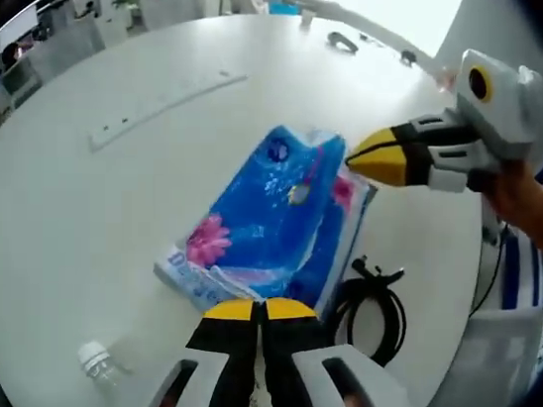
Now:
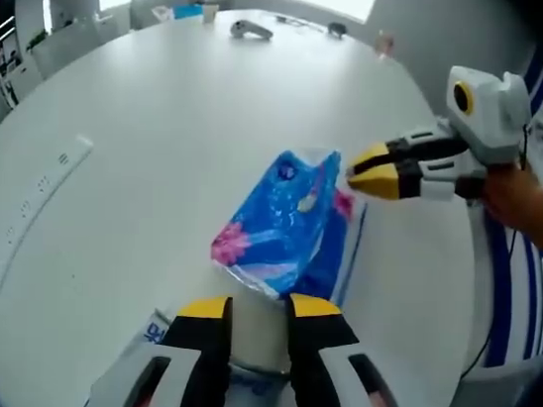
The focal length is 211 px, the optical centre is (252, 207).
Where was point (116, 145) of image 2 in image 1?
[268, 80]
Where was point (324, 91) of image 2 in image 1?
[391, 97]
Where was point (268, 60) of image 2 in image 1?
[356, 68]
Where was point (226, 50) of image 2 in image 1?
[327, 52]
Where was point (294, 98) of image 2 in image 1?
[373, 94]
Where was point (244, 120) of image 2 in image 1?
[345, 95]
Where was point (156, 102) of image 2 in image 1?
[289, 68]
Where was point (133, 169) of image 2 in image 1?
[284, 94]
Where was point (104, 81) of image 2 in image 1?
[238, 43]
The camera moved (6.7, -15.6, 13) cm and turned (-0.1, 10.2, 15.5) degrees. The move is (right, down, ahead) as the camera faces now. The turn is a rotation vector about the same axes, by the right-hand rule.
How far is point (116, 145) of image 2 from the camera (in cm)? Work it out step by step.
Same point in image 1: (268, 80)
Lens distortion: too large to triangulate
Estimated depth ~ 20.5 cm
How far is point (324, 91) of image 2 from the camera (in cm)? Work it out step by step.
Same point in image 1: (391, 97)
Lens distortion: too large to triangulate
Estimated depth ~ 33.0 cm
